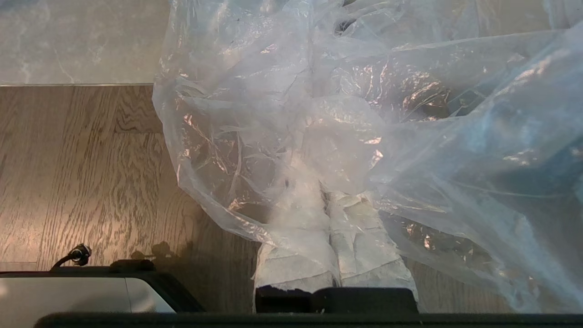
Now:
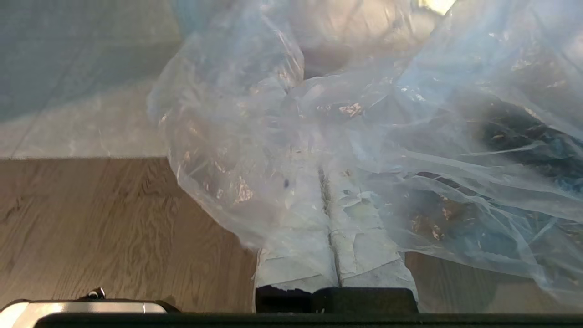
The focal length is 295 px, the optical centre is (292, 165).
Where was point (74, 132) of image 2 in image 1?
[23, 51]
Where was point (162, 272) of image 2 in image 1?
[152, 217]
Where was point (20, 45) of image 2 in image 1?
out of view
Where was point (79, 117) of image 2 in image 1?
[25, 31]
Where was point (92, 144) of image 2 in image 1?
[49, 67]
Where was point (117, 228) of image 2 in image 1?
[96, 169]
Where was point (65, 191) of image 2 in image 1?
[29, 126]
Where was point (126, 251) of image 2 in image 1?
[111, 194]
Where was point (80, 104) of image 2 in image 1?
[23, 11]
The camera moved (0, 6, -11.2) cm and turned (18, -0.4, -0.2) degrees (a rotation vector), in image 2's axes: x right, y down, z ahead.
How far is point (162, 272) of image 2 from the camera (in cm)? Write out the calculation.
Same point in image 1: (152, 217)
Lens distortion: small
Corrected for the turn = (152, 217) rotated by (-18, 0.4, 0.2) degrees = (138, 321)
Parallax in y = 321 − 272 = 49 px
Pixels from centre = 321 − 165 = 156 px
Depth = (focal length × move down − pixels from centre × move ahead) ÷ parallax = (295 × 6 − 156 × (-11.2)) ÷ 49 = (1770 − (-1747.2)) ÷ 49 = 3517.2 ÷ 49 = 71.8 cm
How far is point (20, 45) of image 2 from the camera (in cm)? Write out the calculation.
Same point in image 1: out of view, so can't triangulate
Estimated depth ≈ 124.8 cm
